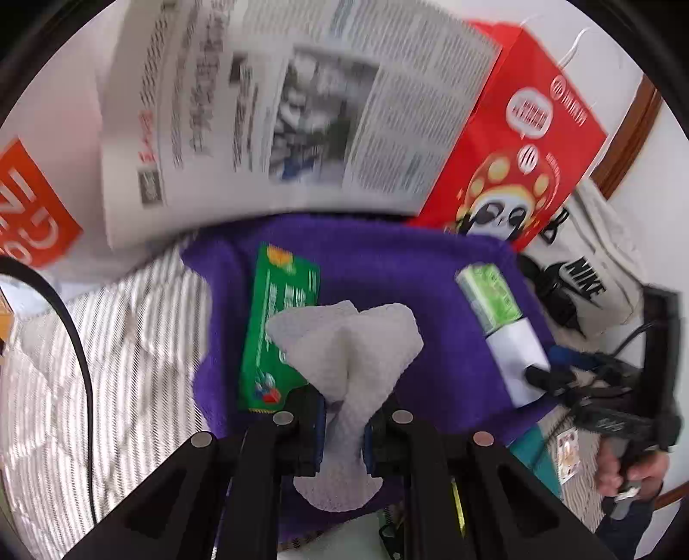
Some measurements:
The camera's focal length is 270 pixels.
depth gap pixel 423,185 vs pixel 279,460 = 15.6 cm
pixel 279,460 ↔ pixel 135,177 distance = 14.0 cm
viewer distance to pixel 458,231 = 27.3 cm
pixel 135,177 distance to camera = 9.2 cm
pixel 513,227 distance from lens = 28.7 cm
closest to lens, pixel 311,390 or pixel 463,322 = pixel 311,390
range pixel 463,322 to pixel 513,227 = 16.7 cm
